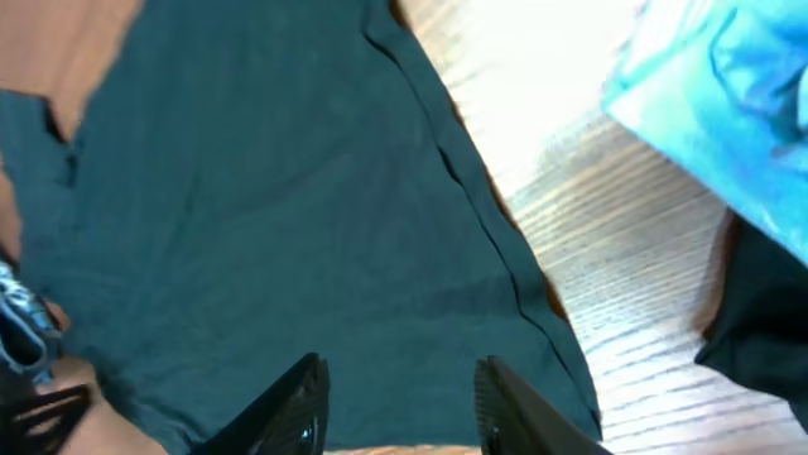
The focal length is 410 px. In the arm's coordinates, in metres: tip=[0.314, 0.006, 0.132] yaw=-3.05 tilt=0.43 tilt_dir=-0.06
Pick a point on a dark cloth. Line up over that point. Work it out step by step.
Dark cloth: pixel (755, 349)
Where the gripper would land: (513, 205)
Error right in the picture ≈ 0.108 m
Error up in the picture ≈ -0.042 m
Picture right, in the arm's axes = (cos(yaw), sin(yaw)) = (cos(-3.05), sin(-3.05)) = (-0.996, -0.091)
Picture up, in the arm's axes = (-sin(yaw), cos(yaw)) = (0.091, -0.996)
Move = error right · picture right + error up · picture up = 0.108 · (-0.996, -0.091) + (-0.042) · (0.091, -0.996) = (-0.111, 0.032) m
Goal = tip + move = (0.314, 0.006) + (-0.111, 0.032) = (0.203, 0.038) m
Length of the move = √((-0.111)² + 0.032²) = 0.116 m
Lined up already (within 0.02 m)? 0.116 ≥ 0.02, so no
